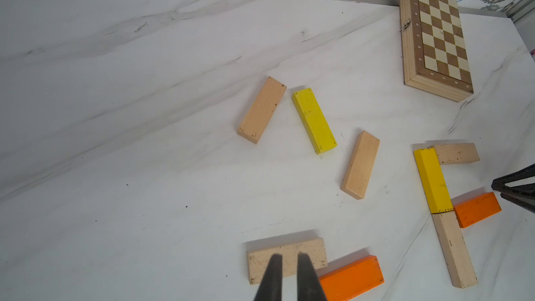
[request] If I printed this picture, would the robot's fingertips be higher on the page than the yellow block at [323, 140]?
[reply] No
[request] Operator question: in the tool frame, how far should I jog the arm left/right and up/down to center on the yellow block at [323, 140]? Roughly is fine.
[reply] 2 inches to the right; 2 inches down
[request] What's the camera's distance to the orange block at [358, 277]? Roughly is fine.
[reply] 10 inches
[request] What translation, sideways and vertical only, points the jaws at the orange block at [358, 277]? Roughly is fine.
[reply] 3 inches to the right; 6 inches down
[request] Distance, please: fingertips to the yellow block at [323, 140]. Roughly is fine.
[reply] 9 inches
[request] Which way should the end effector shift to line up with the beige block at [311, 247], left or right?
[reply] Right
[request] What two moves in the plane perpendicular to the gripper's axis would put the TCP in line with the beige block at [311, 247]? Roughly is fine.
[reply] 1 inch to the right; 5 inches down
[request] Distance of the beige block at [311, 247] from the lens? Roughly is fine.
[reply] 10 inches
